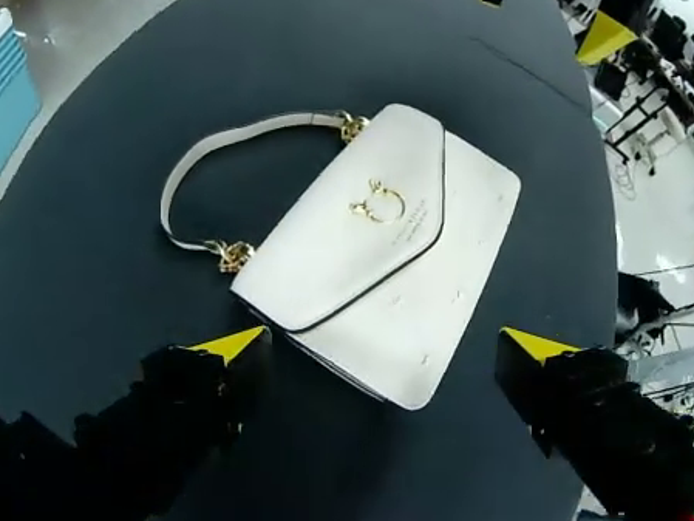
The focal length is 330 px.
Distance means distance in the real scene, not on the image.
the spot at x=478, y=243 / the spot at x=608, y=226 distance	28.4 cm.
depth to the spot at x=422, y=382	17.7 cm.
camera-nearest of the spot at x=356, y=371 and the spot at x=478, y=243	The spot at x=356, y=371.
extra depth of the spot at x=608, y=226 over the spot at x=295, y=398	11.8 cm.
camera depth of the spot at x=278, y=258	18.9 cm.
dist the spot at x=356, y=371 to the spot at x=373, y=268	6.1 cm.
